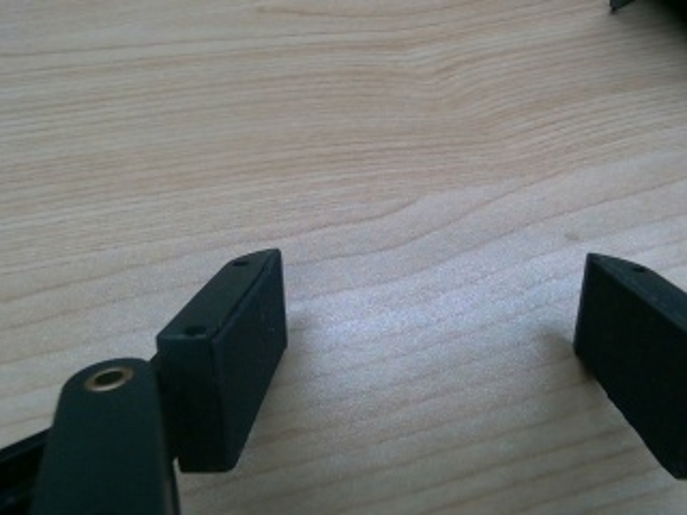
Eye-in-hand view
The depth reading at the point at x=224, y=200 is 0.13 metres.
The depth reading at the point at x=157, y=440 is 0.05 metres.
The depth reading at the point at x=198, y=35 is 0.17 metres.
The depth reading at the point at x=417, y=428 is 0.10 metres.
